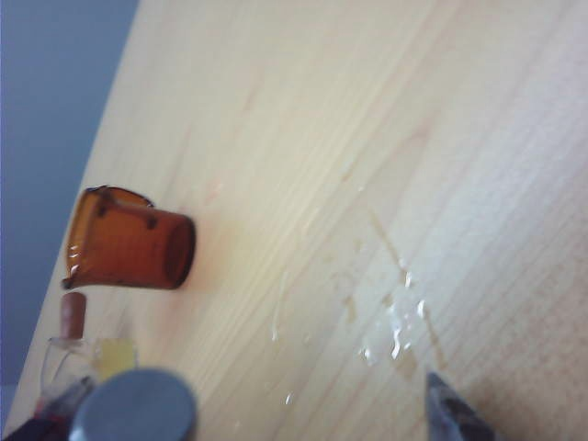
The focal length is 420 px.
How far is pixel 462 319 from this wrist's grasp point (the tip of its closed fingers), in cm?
5.4

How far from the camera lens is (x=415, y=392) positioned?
0.12 meters

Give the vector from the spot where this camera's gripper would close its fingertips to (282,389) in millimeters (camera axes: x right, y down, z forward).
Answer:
(2, 29, 67)

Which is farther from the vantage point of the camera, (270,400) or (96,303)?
(96,303)

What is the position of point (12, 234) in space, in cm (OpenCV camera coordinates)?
(-46.8, 2.5, 68.4)

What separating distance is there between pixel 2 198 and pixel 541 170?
29.40 inches

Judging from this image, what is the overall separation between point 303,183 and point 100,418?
0.13m

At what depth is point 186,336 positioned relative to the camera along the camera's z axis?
0.24 m

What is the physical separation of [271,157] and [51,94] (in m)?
0.53

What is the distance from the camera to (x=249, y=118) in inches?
9.21

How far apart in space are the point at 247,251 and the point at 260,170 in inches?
1.63

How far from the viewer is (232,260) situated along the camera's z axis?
21.7cm

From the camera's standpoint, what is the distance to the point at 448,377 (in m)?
0.11

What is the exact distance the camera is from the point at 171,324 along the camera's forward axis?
0.27 m

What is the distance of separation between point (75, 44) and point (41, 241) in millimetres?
338

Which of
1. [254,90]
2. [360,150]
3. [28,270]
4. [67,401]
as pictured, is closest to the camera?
[67,401]

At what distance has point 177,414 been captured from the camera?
69 millimetres

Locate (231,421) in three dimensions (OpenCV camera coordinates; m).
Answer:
(-0.031, 0.090, 0.188)

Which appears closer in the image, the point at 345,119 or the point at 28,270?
the point at 345,119

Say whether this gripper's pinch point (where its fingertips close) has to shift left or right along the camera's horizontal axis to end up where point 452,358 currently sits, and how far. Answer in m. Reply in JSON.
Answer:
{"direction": "right", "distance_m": 0.049}

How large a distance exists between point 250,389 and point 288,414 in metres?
0.03

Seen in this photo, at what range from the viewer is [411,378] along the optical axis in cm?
11.8

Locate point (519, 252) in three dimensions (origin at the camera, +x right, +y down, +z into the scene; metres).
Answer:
(0.053, 0.008, 0.101)

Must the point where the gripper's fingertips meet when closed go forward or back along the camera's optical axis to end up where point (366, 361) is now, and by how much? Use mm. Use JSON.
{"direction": "forward", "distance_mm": 36}

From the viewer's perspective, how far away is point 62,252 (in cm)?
70.7

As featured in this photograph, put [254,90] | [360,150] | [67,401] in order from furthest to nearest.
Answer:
[254,90], [360,150], [67,401]

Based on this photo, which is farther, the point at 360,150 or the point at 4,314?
the point at 4,314
